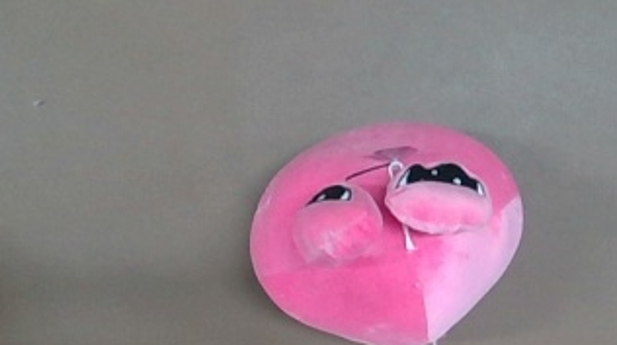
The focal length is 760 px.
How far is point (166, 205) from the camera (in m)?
0.59
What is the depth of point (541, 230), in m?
0.59
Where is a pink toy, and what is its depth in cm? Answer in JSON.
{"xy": [387, 229], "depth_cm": 44.0}
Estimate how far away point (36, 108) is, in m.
0.58
